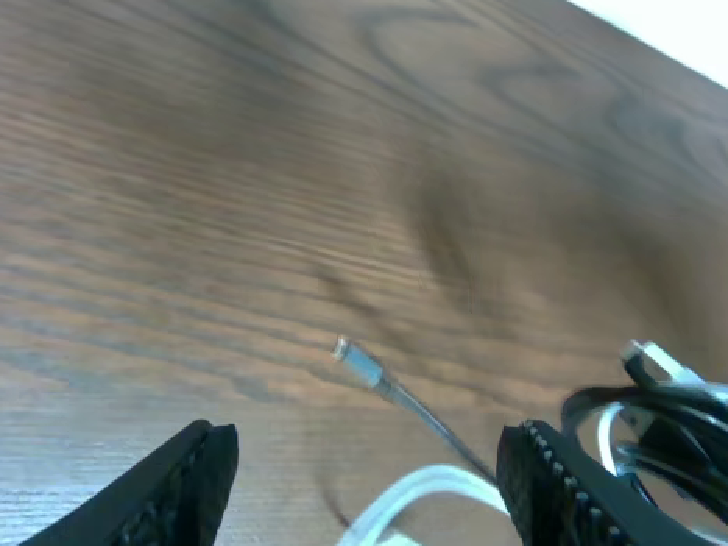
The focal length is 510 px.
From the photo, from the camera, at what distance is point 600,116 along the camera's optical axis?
43.7cm

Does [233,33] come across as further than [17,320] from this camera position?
Yes

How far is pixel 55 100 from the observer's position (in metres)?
0.254

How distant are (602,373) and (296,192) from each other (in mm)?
285

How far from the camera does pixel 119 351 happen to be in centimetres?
25.5

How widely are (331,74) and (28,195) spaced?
185 mm

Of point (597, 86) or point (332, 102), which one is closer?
point (332, 102)

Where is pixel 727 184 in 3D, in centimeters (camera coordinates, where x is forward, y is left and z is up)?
(51.5, -37.8, 9.1)

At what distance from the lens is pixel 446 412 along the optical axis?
1.102ft

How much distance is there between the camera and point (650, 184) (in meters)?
0.458

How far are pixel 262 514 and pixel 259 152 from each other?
204 millimetres

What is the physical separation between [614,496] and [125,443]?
0.246m

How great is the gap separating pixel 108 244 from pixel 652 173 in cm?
45.2

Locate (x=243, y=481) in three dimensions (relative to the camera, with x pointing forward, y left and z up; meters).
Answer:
(0.275, 0.065, -0.113)

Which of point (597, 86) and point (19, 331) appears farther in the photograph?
point (597, 86)

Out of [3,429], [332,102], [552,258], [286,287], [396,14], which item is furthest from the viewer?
[552,258]

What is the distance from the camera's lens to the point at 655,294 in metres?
0.444

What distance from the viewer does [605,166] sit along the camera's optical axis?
0.432m

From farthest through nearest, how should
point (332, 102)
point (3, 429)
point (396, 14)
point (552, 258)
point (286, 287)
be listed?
point (552, 258) → point (396, 14) → point (332, 102) → point (286, 287) → point (3, 429)

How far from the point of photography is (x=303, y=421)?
29.3 centimetres

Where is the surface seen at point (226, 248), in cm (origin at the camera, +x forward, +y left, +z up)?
(28.4, 7.6, 1.3)

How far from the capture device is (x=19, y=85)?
247mm

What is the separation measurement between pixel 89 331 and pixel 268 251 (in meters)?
0.100
